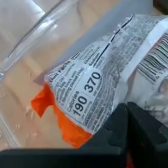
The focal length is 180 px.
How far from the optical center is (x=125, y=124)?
7.4 centimetres

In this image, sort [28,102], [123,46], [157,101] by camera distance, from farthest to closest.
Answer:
[28,102] > [123,46] > [157,101]

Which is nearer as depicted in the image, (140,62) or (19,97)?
(140,62)

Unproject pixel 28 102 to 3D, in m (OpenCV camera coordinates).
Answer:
(-0.061, 0.021, 0.210)

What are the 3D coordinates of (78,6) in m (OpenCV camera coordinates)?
(-0.006, -0.097, 0.222)

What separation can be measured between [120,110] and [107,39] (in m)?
0.051

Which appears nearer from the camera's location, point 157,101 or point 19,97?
point 157,101

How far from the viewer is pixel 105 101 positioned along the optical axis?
0.315 ft

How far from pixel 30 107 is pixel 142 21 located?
15.4 cm

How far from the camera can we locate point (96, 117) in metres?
0.095

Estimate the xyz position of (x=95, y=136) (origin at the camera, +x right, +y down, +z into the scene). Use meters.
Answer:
(0.004, 0.019, 0.064)

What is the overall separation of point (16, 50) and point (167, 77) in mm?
198

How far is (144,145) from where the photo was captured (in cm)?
6.8

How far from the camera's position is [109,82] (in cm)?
10.0

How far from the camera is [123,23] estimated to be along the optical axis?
117mm

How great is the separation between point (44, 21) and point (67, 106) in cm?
16.4

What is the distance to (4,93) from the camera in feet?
0.733

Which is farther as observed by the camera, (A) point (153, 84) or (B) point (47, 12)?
(B) point (47, 12)

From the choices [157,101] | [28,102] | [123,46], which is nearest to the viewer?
[157,101]

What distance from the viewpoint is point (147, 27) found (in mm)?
105

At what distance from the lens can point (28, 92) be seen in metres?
0.213

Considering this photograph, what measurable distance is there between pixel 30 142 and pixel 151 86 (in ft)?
0.506

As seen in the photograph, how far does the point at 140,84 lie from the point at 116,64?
1.9cm
